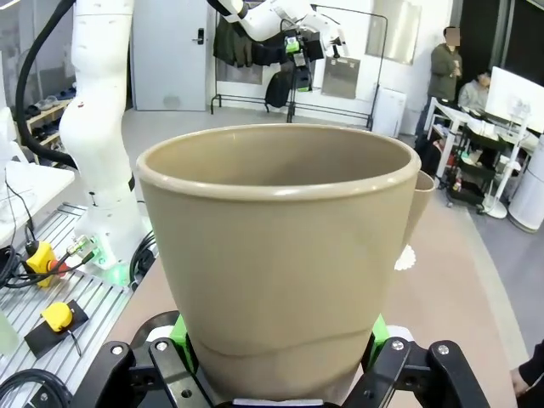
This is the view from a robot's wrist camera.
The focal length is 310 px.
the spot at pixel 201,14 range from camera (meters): 3.088
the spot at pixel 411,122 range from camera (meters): 3.617
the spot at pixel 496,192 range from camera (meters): 2.252
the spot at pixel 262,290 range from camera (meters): 0.064
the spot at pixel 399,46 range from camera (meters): 3.124
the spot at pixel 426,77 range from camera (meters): 3.261
